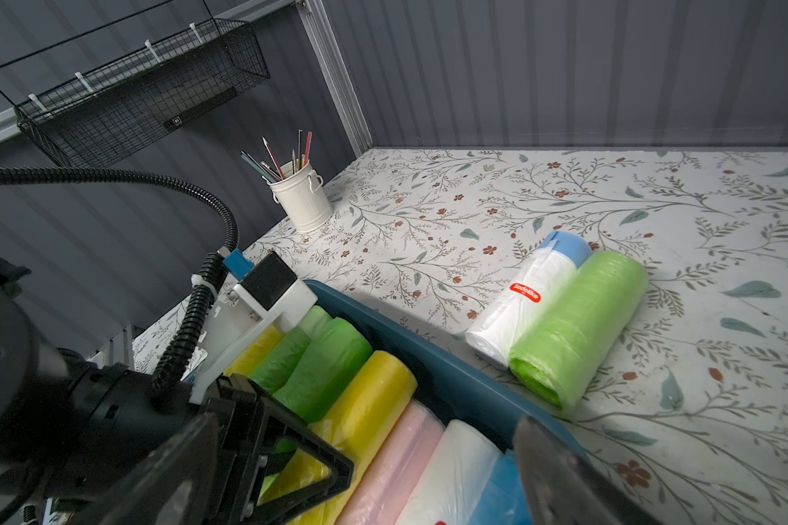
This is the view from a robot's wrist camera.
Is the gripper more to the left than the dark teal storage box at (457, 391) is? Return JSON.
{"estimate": true}

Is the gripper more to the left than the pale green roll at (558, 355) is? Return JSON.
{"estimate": true}

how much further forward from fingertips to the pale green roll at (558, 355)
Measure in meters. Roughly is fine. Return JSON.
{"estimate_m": 0.11}

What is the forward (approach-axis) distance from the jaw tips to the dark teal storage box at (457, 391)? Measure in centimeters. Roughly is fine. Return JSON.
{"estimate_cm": 11}

